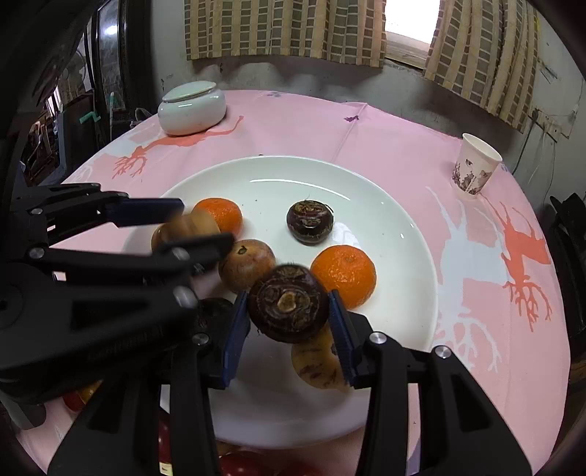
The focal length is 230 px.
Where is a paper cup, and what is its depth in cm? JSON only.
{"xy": [477, 162], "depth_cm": 21.5}
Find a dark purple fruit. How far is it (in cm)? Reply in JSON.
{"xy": [288, 301], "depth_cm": 10.4}
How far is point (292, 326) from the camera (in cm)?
10.1
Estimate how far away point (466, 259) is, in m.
0.190
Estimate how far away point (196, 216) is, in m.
0.158
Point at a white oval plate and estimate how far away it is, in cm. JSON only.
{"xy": [267, 407], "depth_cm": 11.1}
